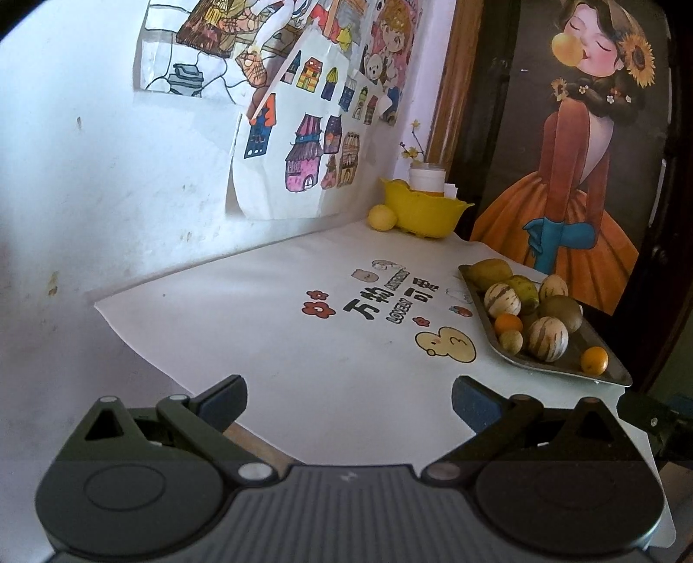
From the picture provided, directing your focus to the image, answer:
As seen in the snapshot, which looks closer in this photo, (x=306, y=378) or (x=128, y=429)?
(x=128, y=429)

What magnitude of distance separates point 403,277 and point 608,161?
2.969 feet

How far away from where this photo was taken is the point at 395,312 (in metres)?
0.336

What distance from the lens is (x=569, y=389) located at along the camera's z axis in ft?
0.851

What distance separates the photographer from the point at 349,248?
50.5 cm

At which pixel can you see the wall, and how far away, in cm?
(173, 159), 24.2 cm

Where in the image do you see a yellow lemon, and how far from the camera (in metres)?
(382,217), 0.646 metres

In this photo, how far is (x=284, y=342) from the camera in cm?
24.4

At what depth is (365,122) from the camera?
1.790ft

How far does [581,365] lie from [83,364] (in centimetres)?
50.7

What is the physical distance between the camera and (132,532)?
34 mm

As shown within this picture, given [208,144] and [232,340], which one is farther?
[208,144]

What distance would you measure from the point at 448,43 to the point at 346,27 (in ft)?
1.553

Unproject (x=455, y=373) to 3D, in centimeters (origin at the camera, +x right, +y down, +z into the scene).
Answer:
(9.0, 6.1, 25.7)

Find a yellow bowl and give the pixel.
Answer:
(422, 212)

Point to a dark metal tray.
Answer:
(603, 350)

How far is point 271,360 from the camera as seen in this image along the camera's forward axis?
0.221 metres

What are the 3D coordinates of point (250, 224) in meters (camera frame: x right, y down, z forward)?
(-0.124, -0.096, 0.382)

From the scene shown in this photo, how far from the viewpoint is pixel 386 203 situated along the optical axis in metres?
0.701

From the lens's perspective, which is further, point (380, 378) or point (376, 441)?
point (380, 378)

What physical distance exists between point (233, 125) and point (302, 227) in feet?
0.756
